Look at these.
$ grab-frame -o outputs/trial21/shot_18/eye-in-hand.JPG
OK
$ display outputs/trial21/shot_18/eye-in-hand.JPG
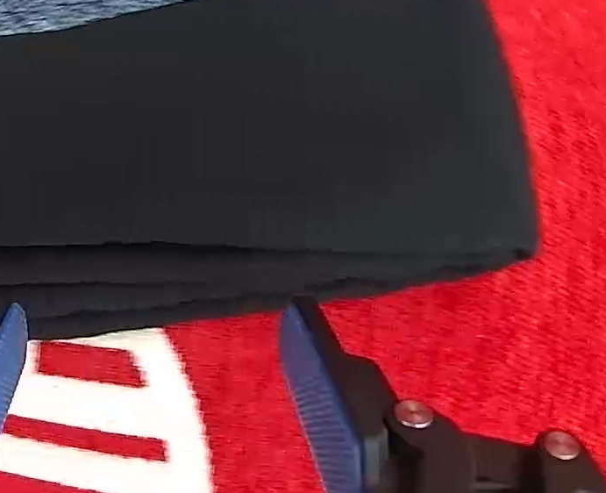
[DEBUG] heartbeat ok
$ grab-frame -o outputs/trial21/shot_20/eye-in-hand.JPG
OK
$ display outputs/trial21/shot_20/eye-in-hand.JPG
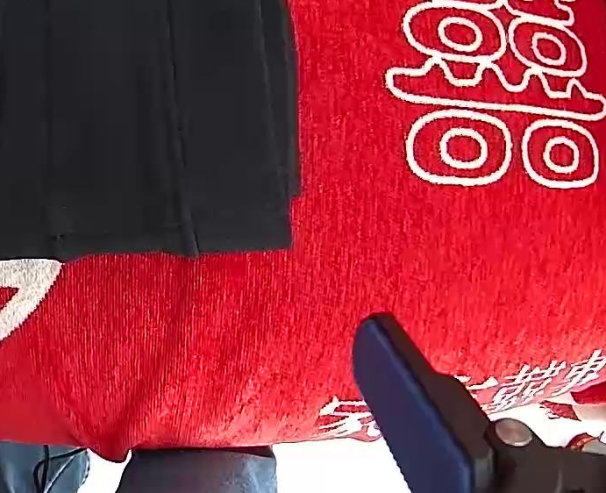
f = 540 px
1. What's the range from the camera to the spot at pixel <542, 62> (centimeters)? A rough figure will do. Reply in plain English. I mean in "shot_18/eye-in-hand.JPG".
About 22 centimetres from the camera.
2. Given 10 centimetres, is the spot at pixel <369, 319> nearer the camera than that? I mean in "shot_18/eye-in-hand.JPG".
no
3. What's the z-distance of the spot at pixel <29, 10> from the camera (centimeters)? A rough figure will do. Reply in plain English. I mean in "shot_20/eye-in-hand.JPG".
Maybe 21 centimetres.
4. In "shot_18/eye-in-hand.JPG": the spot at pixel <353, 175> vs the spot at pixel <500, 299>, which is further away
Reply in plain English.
The spot at pixel <500, 299> is the farther one.
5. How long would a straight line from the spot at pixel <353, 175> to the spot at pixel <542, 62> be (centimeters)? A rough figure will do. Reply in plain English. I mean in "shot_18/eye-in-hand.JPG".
That's roughly 12 centimetres.
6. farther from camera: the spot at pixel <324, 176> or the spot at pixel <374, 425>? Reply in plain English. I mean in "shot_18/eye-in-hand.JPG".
The farther one is the spot at pixel <324, 176>.
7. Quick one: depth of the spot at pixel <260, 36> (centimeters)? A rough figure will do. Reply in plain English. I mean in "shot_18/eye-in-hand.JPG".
Its depth is about 16 centimetres.
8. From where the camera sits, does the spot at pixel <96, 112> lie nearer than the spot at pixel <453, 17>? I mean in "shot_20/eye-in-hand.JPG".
yes
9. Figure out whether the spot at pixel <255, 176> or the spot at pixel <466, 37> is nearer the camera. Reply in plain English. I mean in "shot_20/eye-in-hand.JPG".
Pretty sure it's the spot at pixel <255, 176>.
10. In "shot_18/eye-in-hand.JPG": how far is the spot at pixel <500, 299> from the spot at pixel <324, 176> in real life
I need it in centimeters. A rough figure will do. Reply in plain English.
Best guess: 9 centimetres.
